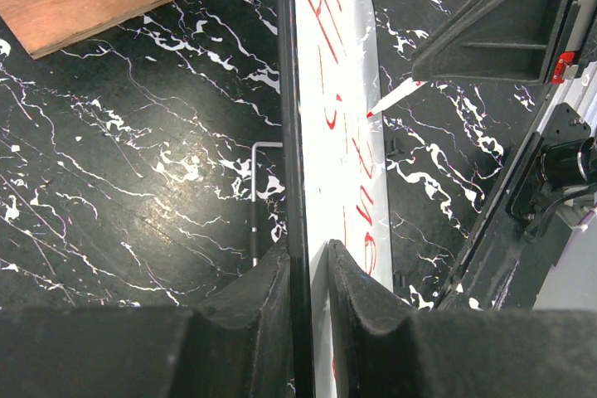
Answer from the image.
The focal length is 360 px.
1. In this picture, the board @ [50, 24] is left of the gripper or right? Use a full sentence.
The board @ [50, 24] lies to the gripper's left.
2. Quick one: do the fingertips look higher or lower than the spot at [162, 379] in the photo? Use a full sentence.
The fingertips are higher in the photo.
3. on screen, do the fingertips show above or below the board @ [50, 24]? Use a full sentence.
The fingertips appear below the board @ [50, 24] in the photo.
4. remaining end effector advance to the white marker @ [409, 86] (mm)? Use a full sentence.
Measured along the approach axis, the fingertips are short of the white marker @ [409, 86] by 152 mm.
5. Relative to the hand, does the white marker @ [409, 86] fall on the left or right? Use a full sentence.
To reach the white marker @ [409, 86], the hand has to go right.
